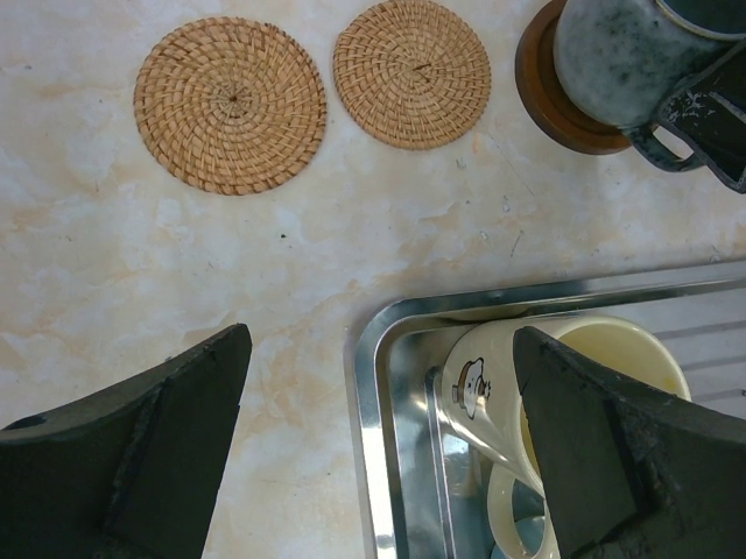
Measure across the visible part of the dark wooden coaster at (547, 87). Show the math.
Physical span ≈ 9.4 cm
Opposite edges: (531, 22), (591, 154)
Span in pixels = √((591 - 531)² + (154 - 22)²) = 145 px
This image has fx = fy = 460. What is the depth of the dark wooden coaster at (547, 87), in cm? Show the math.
Distance = focal length × physical span / span in pixels = 460 × 9.4 / 145 = 29.8 cm
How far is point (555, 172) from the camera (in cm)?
29.4
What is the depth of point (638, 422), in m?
0.077
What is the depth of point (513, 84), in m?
0.295
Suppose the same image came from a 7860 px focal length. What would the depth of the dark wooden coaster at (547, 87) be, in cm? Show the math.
Distance = focal length × physical span / span in pixels = 7860 × 9.4 / 145 = 509.5 cm
